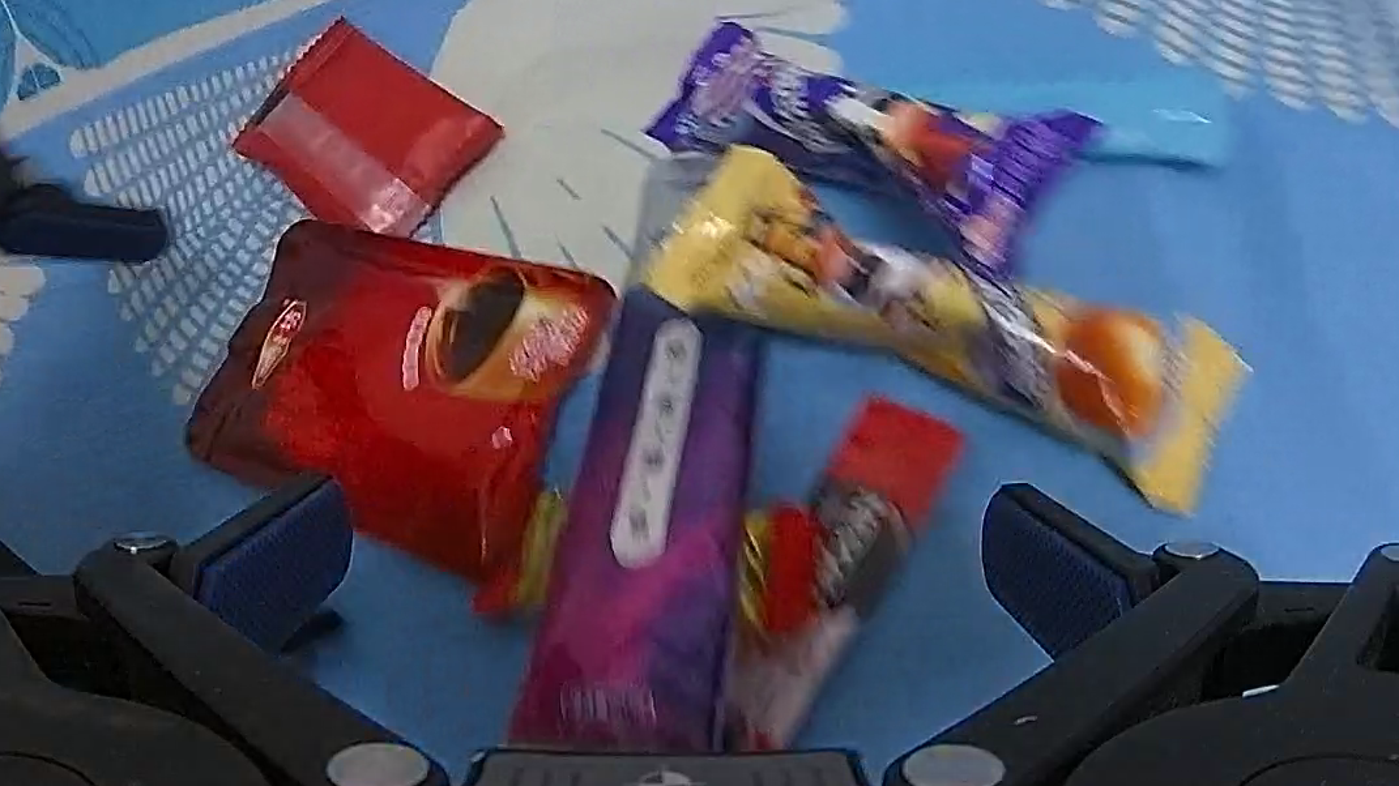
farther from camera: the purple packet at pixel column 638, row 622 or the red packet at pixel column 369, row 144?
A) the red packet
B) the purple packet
A) the red packet
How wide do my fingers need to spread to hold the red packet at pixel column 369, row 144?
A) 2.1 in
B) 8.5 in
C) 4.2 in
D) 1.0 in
A) 2.1 in
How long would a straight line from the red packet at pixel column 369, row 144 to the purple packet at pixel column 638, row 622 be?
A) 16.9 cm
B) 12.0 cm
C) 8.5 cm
A) 16.9 cm
